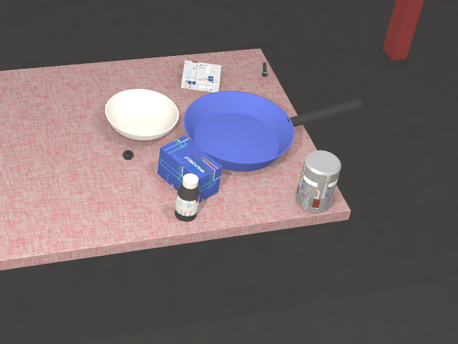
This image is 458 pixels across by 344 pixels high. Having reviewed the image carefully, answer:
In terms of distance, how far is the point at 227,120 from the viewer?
90.79 inches

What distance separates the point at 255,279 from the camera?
281.5 cm

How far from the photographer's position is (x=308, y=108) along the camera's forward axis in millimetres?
3397

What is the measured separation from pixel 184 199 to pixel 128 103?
13.90 inches

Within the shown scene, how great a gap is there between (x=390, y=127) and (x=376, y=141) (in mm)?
94

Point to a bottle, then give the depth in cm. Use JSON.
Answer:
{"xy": [187, 198], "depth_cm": 202.2}

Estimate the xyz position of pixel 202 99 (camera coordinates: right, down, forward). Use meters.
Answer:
(-0.059, -0.159, 2.289)

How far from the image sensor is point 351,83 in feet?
11.576

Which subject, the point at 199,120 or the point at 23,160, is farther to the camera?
the point at 199,120

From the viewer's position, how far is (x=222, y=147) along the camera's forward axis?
2.238 meters

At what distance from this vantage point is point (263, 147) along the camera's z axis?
2.256 m

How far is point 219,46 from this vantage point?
11.767 ft

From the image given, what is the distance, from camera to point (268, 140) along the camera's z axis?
2276mm

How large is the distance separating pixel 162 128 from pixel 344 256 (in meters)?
0.881

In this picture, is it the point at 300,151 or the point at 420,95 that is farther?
the point at 420,95

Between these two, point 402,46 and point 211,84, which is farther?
point 402,46

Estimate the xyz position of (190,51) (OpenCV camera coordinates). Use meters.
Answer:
(-0.130, -0.406, 3.540)

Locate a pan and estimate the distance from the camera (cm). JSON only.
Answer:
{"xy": [247, 127], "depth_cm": 229.7}

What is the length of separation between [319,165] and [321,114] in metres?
0.243
